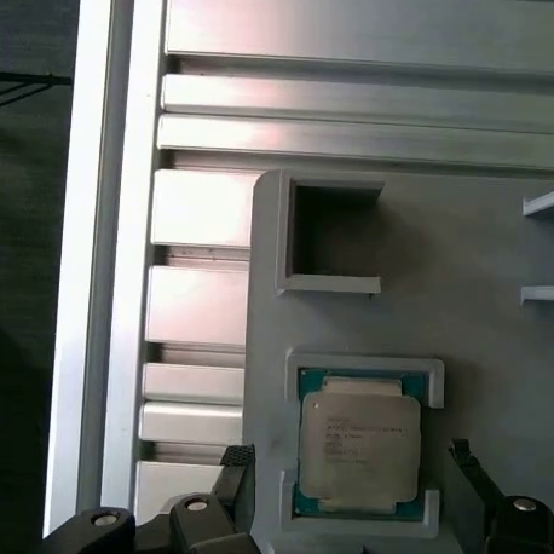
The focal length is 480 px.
* **the small square silver-topped cpu depth:** 17.2 centimetres.
* **the small square silver-topped cpu - width:** 4.3 centimetres.
